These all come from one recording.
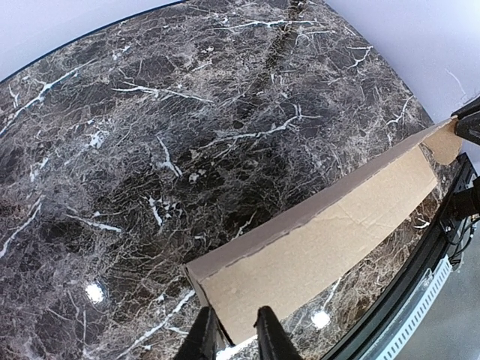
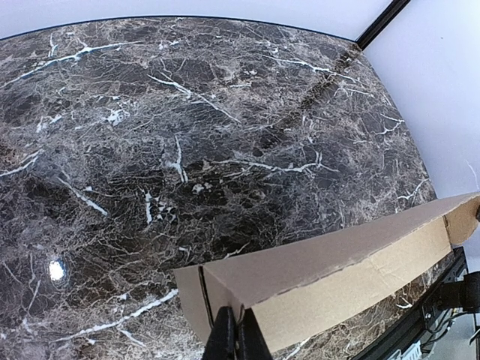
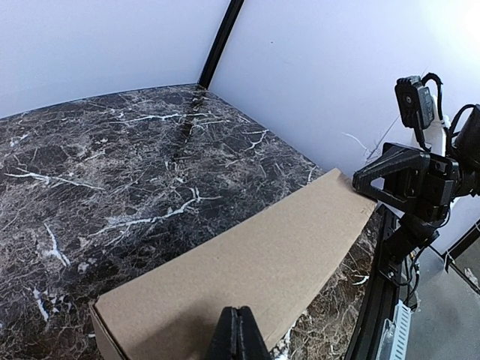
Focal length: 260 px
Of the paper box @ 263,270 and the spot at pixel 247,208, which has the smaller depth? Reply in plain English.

the paper box @ 263,270

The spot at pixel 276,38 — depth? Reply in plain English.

Somewhere near 701 millimeters.

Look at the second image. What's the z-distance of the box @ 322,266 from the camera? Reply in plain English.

Maybe 101 millimeters.

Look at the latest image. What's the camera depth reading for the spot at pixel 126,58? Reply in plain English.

The spot at pixel 126,58 sits about 565 millimeters away.

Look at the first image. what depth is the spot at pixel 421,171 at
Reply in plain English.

It's roughly 211 millimeters from the lens.

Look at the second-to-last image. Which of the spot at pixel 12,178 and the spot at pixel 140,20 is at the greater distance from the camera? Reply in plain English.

The spot at pixel 140,20 is further.

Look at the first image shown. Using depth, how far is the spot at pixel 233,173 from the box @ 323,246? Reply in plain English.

approx 219 millimeters

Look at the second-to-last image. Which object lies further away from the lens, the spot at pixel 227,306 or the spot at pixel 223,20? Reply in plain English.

Probably the spot at pixel 223,20.

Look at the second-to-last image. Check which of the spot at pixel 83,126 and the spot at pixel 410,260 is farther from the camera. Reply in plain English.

The spot at pixel 83,126 is further.

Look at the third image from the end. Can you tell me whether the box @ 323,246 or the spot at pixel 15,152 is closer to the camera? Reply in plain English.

I'd say the box @ 323,246.

